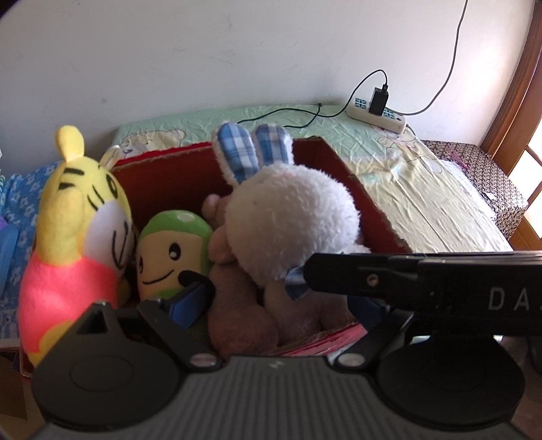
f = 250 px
Prompt: Is point (105, 254) further back in the scene than point (419, 155)? (yes/no)
Response: no

Prompt: If you stretched a string from point (419, 155) straight to point (114, 39), how long would it be, in inches? Reply in plain English.
Response: About 29.5 inches.

Prompt: What's the range from the camera to point (282, 176), in inches? Reply in plain English.
Response: Close to 5.4 inches.

